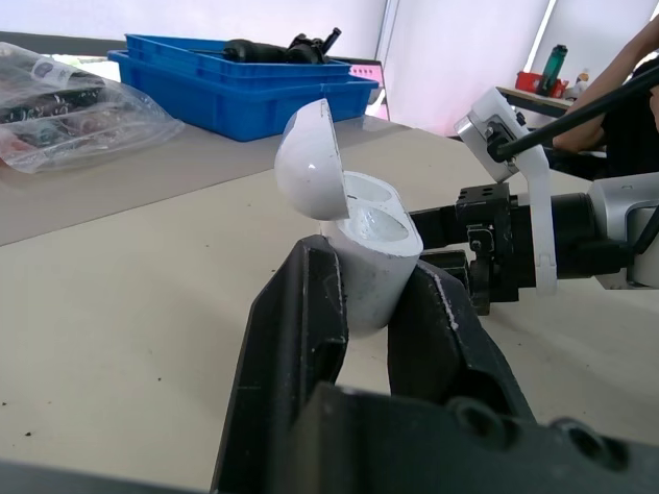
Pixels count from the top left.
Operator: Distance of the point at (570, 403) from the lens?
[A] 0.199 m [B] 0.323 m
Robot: [A] 0.199 m
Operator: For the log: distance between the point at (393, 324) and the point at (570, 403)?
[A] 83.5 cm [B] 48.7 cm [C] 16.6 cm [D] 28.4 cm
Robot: [C] 16.6 cm
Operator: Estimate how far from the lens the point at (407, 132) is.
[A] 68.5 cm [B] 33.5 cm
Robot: [A] 68.5 cm
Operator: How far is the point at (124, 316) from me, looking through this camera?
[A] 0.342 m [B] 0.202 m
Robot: [B] 0.202 m
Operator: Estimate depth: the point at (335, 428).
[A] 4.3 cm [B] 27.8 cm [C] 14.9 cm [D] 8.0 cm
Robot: [A] 4.3 cm
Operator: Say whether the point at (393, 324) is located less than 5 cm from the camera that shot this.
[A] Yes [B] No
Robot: [B] No
